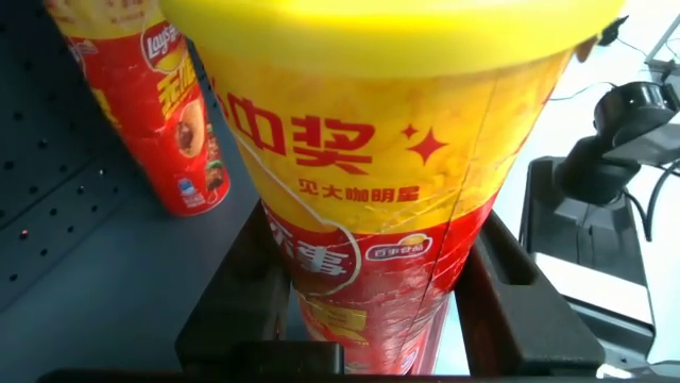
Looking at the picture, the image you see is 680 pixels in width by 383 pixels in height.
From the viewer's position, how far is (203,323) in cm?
7.1

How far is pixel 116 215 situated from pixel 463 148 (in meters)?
0.37

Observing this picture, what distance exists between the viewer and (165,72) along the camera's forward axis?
8.81 inches

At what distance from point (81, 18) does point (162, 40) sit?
42mm

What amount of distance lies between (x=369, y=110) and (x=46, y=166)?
31.8cm

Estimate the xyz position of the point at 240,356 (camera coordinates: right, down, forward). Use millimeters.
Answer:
(-19, 30, 65)

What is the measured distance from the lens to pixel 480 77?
4.2 centimetres

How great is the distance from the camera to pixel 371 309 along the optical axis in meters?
0.09

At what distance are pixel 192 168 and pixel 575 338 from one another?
0.28 metres

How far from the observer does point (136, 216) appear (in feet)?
1.10

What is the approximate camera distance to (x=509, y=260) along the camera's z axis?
0.09 metres

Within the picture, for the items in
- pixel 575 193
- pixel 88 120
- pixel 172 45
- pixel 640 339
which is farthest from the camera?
pixel 575 193

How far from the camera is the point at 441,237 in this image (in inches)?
2.71

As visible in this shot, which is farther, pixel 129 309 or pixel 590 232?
pixel 590 232

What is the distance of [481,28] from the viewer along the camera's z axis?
3.6 cm

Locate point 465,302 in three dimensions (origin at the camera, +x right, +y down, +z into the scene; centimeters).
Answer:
(3.5, 2.9, 9.5)

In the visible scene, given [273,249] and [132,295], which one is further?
[132,295]

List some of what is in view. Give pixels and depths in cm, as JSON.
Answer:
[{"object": "can", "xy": [174, 106], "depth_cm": 24.5}]
